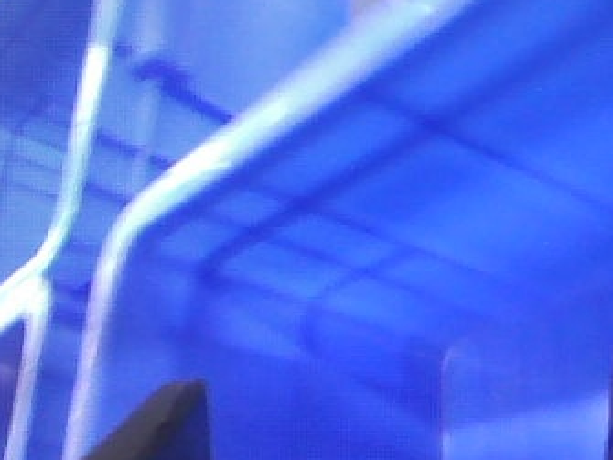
- Quick sanity check: is the blue bin at column 405, row 262 closer than 0.5 metres to the end effector tips?
- yep
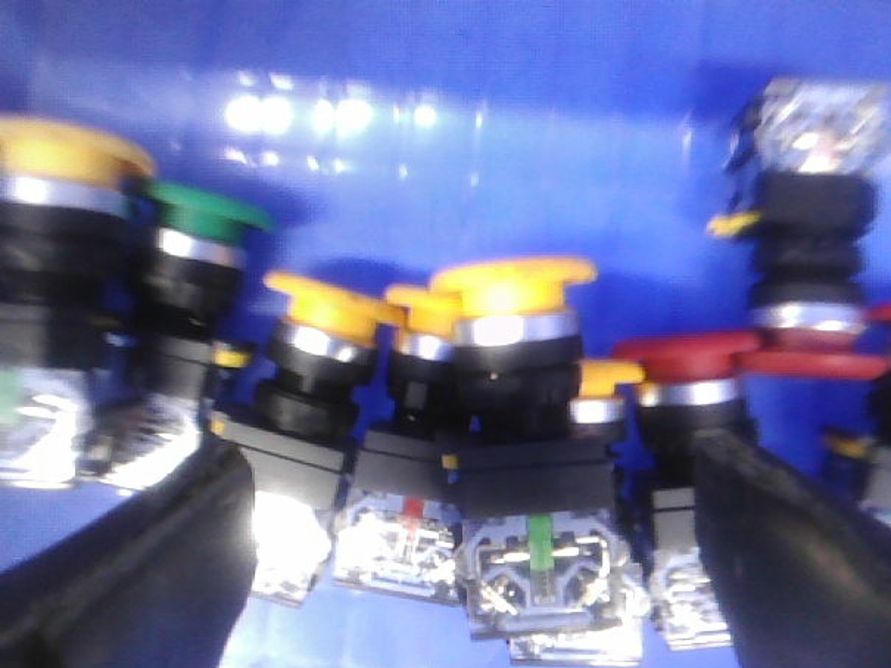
- Quick sanity check: is the yellow button at column 37, row 146 closer than 0.06 metres to the end effector tips?
- nope
